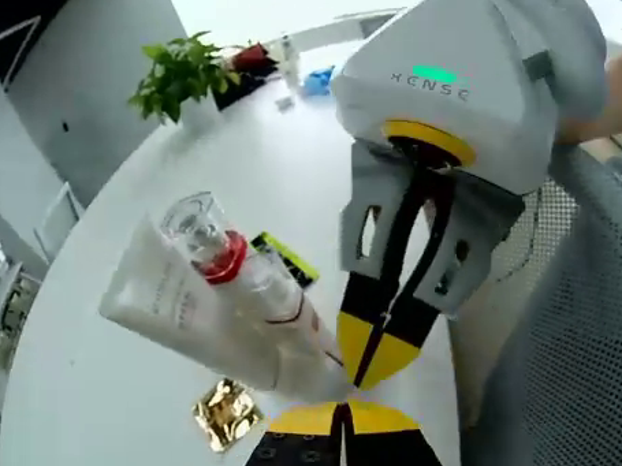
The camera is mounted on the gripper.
**Question:** Along the viewing direction, how far away is the white tube near (208, 319)? [centimetres] Answer in a sentence.
**Answer:** From where the picture was taken, the white tube near (208, 319) is about 15.6 centimetres away.

**Question:** If I'm looking through this camera, how far away is the white table near (112, 407)? [centimetres] Answer in a sentence.
**Answer:** The depth of the white table near (112, 407) is 26.9 centimetres.

**Question:** Need to know if the gold sachet near (227, 414) is further from the camera than the smaller bottle near (276, 301). True or false?
**Answer:** True.

**Question:** Can you tell how far the red-collared bottle near (224, 254) is from the camera? [centimetres] Answer in a sentence.
**Answer:** The red-collared bottle near (224, 254) sits 18.1 centimetres from the camera.

